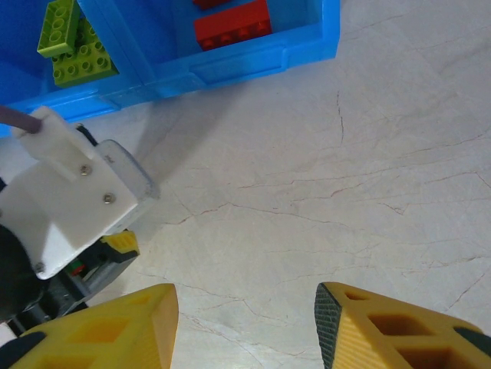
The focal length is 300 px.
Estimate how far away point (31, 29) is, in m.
0.316
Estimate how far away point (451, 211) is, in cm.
23.8
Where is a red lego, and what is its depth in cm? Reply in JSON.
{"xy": [232, 23], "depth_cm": 24.9}
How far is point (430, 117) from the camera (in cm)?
24.6
